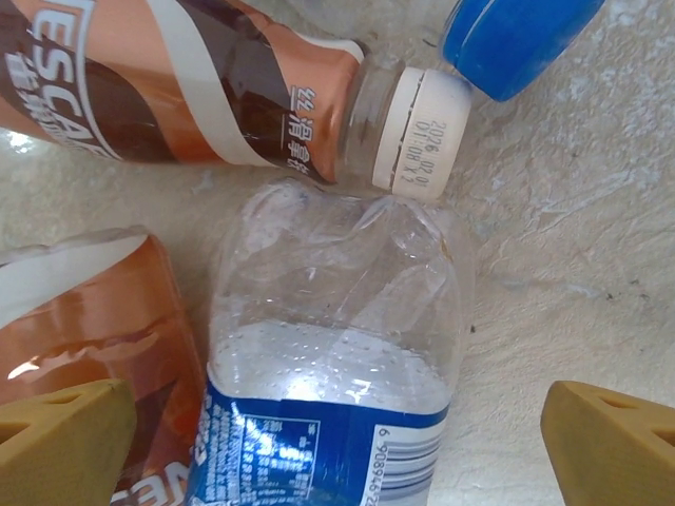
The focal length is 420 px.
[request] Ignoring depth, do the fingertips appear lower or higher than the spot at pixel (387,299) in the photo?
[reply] lower
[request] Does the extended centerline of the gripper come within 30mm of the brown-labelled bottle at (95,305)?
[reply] no
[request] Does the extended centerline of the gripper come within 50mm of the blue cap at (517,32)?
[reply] no
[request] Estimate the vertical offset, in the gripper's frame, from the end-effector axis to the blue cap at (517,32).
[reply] 74mm up
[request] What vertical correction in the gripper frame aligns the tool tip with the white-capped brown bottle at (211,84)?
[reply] 63mm up
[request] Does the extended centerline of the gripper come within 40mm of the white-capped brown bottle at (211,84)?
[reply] no
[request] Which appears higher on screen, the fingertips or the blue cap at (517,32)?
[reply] the blue cap at (517,32)
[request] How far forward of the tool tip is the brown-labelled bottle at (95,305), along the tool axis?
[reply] roughly 18mm
